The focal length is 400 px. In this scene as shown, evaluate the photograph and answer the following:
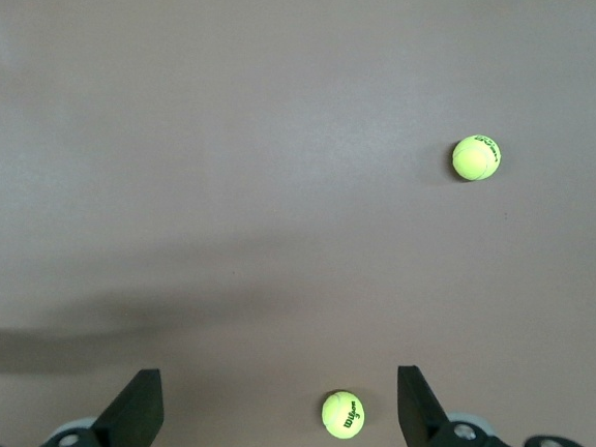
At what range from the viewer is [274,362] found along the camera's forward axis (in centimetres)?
66.8

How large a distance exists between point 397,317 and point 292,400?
0.23 meters

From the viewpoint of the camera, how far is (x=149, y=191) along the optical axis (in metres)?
0.64

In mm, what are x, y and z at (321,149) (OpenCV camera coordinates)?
(37, -116, 632)

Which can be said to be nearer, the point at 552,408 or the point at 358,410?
the point at 358,410

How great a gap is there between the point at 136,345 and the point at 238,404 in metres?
0.20

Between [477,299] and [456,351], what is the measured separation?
0.10m

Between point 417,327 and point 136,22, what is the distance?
658 mm

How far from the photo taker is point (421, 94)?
622 mm

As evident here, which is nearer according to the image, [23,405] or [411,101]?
[411,101]

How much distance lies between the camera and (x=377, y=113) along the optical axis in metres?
0.63

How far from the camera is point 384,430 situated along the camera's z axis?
680 millimetres

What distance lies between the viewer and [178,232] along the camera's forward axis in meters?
0.65

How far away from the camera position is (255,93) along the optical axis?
624 mm

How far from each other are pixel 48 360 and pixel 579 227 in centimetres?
90.9

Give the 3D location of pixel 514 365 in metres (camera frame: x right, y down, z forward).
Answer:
(0.370, 0.243, 0.667)

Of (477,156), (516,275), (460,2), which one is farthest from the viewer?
(516,275)

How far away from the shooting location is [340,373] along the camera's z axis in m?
0.67

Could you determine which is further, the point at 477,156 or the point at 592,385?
the point at 592,385

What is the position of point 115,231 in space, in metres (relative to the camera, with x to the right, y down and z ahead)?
(-0.293, 0.013, 0.648)

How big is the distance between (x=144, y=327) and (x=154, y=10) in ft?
1.64

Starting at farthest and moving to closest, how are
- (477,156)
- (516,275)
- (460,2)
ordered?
(516,275) > (460,2) > (477,156)

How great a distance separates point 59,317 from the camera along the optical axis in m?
0.66
